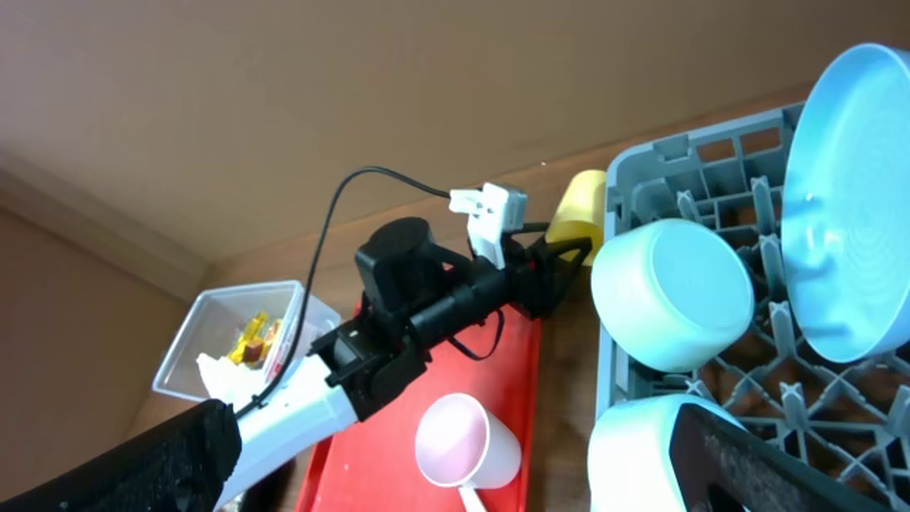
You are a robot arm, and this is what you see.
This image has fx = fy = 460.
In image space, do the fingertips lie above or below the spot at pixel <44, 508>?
above
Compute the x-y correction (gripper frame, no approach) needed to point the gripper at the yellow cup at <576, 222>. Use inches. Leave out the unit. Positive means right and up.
(5.0, -3.7)
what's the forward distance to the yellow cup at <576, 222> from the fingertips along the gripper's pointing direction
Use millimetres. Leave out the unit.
373
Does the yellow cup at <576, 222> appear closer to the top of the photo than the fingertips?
yes
